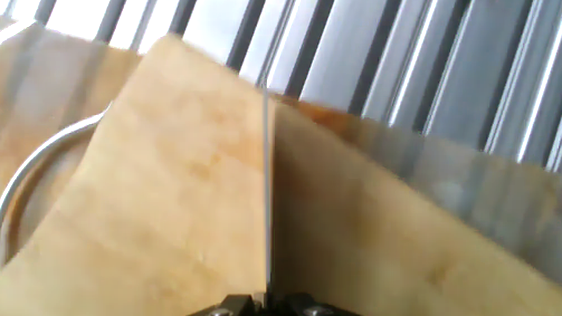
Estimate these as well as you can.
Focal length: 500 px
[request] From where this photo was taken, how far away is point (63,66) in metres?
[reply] 0.30m
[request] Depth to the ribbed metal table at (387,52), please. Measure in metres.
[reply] 0.31m
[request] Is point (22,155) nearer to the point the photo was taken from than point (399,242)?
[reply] No
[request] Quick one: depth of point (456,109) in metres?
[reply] 0.31m
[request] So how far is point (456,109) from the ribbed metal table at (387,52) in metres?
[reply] 0.05m
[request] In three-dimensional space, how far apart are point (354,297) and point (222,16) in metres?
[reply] 0.18m
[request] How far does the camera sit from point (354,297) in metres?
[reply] 0.23m
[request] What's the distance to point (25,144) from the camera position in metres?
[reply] 0.29m
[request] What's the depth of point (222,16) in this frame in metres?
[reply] 0.30m
